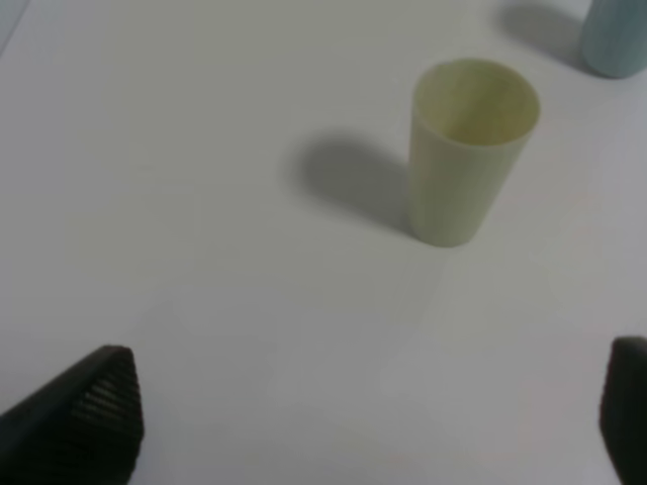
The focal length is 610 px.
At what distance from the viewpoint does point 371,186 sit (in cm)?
39.4

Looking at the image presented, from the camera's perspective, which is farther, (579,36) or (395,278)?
(579,36)

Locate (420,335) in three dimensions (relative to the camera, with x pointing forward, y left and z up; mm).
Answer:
(333, -49, -49)

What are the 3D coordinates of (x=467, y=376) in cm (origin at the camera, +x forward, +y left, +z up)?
(32.0, -7.2, -6.8)

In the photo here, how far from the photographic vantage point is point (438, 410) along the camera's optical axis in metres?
0.309

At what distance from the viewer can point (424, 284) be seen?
352 millimetres

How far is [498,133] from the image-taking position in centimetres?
31.4

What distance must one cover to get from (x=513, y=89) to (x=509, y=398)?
154 mm

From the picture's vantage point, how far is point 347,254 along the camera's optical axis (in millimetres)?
363

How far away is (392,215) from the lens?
38.0cm

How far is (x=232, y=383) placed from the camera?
31.5cm

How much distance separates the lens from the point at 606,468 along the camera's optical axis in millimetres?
296

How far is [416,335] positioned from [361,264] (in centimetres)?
5.4

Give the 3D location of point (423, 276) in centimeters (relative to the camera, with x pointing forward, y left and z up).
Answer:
(35.5, -5.4, -1.7)

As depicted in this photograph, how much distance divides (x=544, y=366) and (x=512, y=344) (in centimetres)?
1.9

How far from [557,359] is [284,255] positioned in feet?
0.527

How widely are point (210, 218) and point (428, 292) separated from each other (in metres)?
0.138

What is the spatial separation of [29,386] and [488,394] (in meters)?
0.232

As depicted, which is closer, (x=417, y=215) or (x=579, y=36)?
(x=417, y=215)

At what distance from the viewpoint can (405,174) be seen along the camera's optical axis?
400 mm
